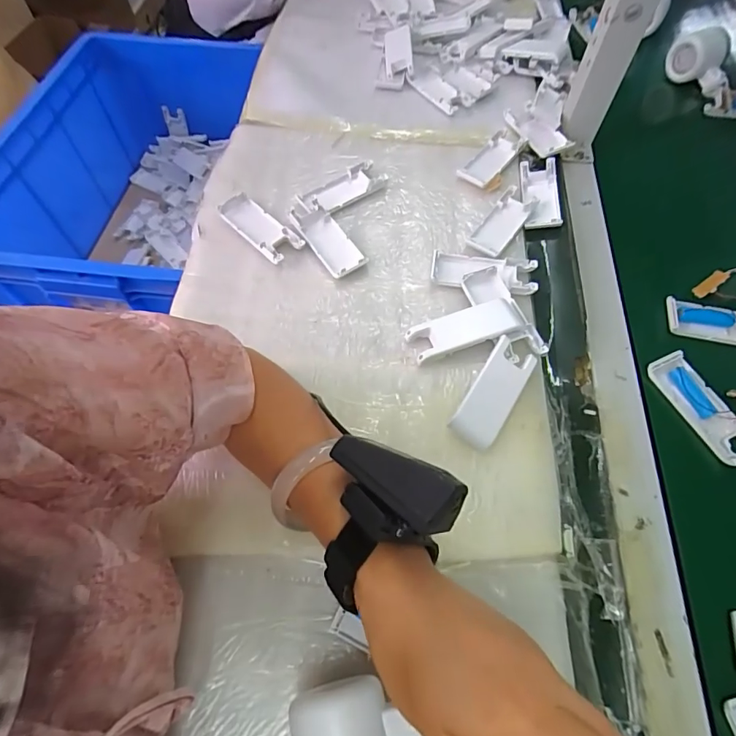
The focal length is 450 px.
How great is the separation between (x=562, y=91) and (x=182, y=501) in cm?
66.6

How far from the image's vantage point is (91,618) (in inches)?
8.18

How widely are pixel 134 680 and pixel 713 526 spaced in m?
0.44

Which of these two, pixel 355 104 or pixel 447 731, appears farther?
pixel 355 104

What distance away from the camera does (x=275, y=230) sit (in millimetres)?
477

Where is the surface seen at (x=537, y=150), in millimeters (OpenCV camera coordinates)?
(208, -267, 552)

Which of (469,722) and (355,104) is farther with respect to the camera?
(355,104)

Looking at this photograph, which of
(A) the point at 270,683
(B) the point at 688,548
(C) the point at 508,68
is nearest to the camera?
(A) the point at 270,683

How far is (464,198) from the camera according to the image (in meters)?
0.52

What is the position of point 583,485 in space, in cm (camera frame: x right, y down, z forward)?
(17.9, 9.8, 37.2)

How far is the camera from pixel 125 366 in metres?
0.23

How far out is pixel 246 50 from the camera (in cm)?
77.8

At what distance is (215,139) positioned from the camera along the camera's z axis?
0.89 meters

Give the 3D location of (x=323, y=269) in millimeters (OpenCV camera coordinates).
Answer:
(-46, -102, 467)

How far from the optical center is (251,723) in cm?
29.3

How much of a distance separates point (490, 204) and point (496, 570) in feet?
1.25

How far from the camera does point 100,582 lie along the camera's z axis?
0.698ft

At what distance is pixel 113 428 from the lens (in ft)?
0.70

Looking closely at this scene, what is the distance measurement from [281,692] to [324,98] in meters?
0.70

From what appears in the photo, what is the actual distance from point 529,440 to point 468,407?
0.06 metres

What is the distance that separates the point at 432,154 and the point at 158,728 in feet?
1.95

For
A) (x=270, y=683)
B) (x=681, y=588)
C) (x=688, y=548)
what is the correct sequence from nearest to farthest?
(x=270, y=683)
(x=681, y=588)
(x=688, y=548)

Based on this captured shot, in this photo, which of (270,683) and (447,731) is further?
(270,683)
